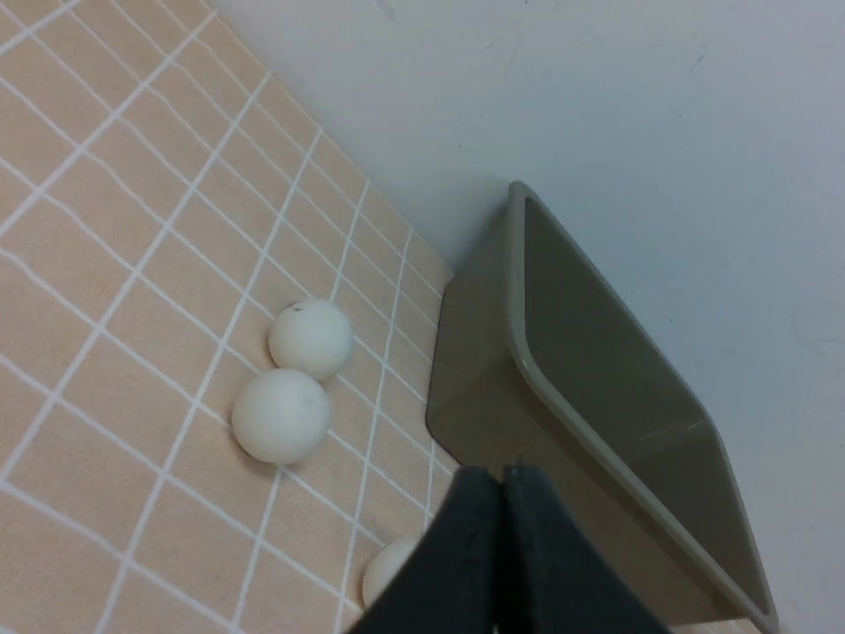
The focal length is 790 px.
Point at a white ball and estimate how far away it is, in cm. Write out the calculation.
Location: (282, 406)
Endpoints: (251, 454), (311, 378)
Size in pixels = sqrt((311 - 251)^2 + (454 - 378)^2) = 97 px
Actual size ≈ 3.9 cm
Distance = focal length * actual size / size in pixels = 790 * 3.9 / 97 = 31.8 cm
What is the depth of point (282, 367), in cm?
37.3
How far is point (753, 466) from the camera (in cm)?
75.1
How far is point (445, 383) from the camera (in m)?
0.471
